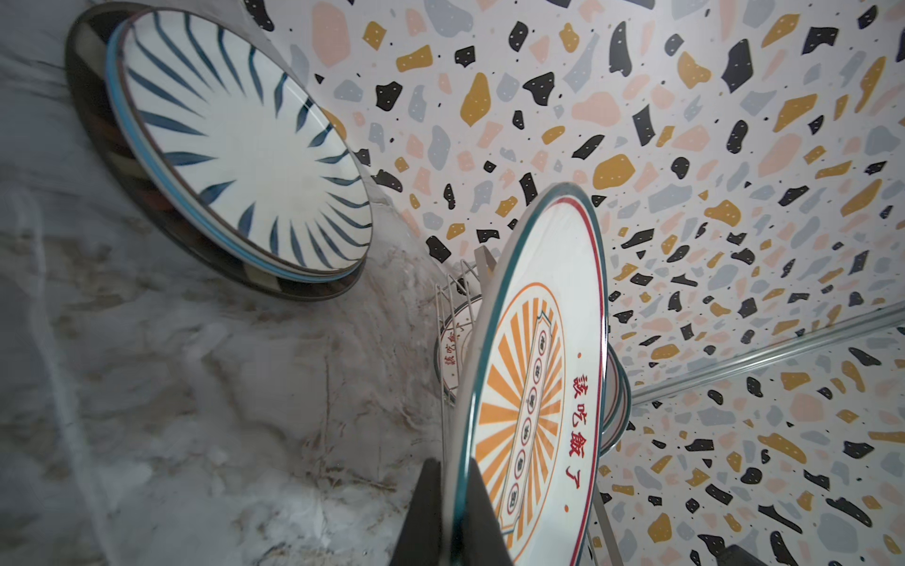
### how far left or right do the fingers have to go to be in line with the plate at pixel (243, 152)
Just about 0.152 metres to the left.

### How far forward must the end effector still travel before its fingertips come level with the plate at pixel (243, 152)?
0.203 metres.

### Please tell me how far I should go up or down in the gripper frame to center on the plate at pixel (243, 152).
Estimate: 0.073 metres up.

